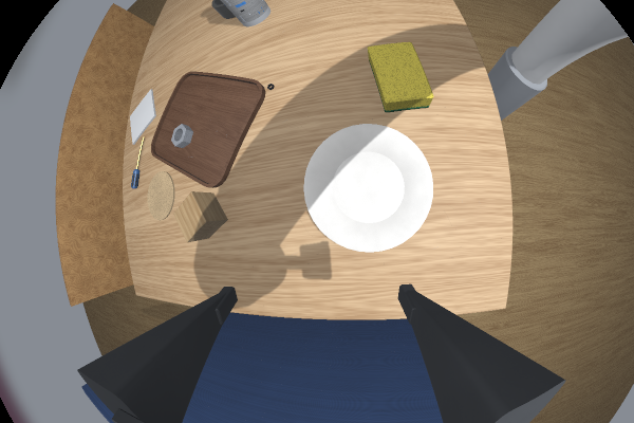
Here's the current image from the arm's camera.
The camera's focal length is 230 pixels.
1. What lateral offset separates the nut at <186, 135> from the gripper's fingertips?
I'd say 25.1 cm left.
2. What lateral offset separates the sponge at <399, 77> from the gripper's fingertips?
I'd say 9.7 cm right.
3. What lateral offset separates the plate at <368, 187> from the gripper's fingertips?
I'd say 5.7 cm right.
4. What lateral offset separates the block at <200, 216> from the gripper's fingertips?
I'd say 17.9 cm left.
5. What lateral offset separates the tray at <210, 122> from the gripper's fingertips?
I'd say 20.3 cm left.
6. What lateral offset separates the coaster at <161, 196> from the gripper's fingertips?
I'd say 33.7 cm left.
